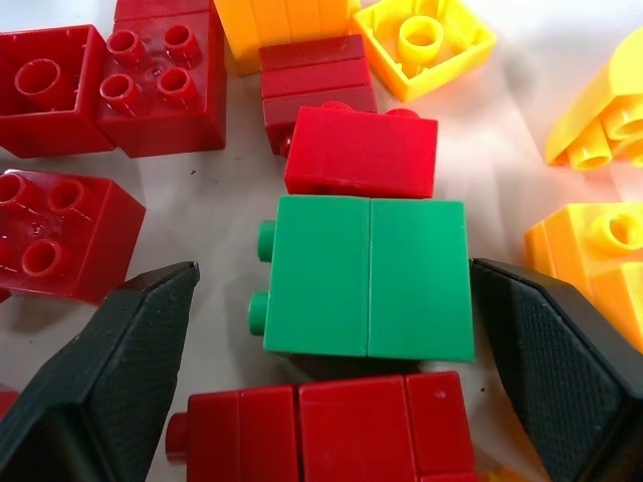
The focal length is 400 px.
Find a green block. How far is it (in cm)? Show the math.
Pixel: (420, 290)
Edge pixels: (420, 358), (424, 199)
Span in pixels = √((424 - 420)² + (358 - 199)²) = 159 px
Actual span ≈ 3.3 cm
Depth = focal length × actual span / span in pixels = 400 × 3.3 / 159 = 8.3 cm
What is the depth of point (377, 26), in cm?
11.9
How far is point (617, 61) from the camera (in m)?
0.086
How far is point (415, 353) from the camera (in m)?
0.074
